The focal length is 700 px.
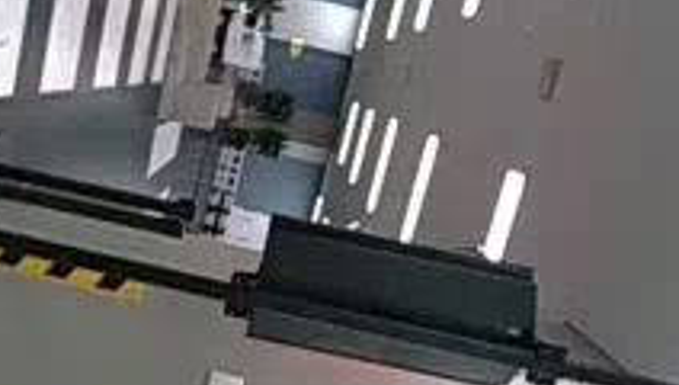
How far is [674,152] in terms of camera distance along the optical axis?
289.5cm

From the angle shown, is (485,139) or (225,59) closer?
(485,139)

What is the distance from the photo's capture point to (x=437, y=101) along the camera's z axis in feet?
22.384

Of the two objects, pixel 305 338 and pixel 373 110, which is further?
pixel 373 110

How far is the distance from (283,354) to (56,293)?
2.733 ft

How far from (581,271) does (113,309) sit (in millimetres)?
2144

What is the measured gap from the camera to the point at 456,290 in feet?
5.871

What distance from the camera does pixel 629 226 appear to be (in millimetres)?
3061

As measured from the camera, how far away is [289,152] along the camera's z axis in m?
12.402

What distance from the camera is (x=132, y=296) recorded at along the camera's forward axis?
7.741ft

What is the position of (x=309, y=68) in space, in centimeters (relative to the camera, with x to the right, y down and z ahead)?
(-57.1, -215.8, 1220.2)

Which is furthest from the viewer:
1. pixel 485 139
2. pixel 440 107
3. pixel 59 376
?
pixel 440 107

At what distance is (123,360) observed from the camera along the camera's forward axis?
2396mm

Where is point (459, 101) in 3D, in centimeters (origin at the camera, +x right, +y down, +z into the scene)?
(98.7, -77.3, 607.2)

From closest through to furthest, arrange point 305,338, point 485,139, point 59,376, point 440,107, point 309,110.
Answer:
point 305,338 < point 59,376 < point 485,139 < point 440,107 < point 309,110

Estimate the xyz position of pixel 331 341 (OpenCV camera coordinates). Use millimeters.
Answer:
(-26, 379, 1770)

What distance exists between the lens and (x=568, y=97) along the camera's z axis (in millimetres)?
3966

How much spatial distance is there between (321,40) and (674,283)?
32.895 ft

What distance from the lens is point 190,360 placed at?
95.12 inches

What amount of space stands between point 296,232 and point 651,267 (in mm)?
1700

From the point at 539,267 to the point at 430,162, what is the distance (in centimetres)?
279.9

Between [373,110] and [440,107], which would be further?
[373,110]

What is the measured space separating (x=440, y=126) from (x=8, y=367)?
479.4cm
